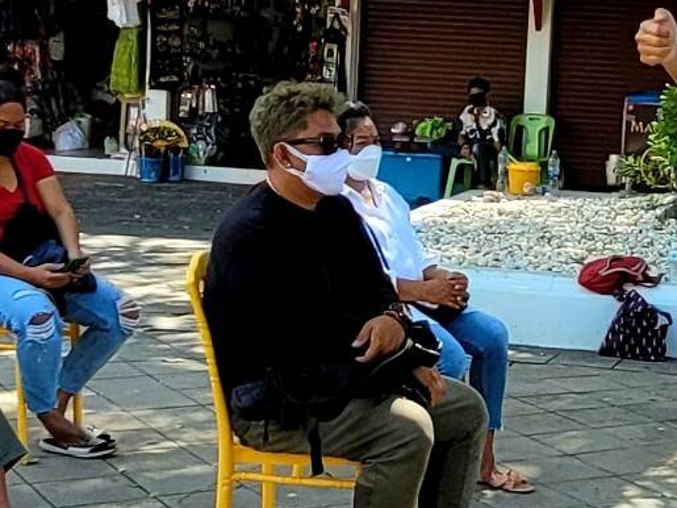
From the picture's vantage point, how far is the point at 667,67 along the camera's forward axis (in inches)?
123

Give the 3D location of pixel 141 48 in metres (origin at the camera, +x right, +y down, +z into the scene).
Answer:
(-1.92, -2.02, 15.58)

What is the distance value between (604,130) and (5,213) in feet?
32.3

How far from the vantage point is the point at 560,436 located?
20.6 feet

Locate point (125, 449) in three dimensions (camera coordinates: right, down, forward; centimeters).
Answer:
(-79, 73, 596)

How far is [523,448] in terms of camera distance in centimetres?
611

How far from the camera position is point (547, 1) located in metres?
14.7

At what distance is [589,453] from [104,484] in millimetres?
1852

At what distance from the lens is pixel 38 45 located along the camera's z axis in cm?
1582

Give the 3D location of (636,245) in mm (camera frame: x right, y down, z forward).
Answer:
(1792, -52, 9356)

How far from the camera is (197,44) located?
15.5 metres

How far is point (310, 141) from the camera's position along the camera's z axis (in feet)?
13.8

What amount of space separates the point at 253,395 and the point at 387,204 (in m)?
1.42

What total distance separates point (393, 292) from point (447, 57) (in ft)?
35.9

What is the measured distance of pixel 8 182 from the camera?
231 inches

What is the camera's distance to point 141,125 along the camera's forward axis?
15506 millimetres
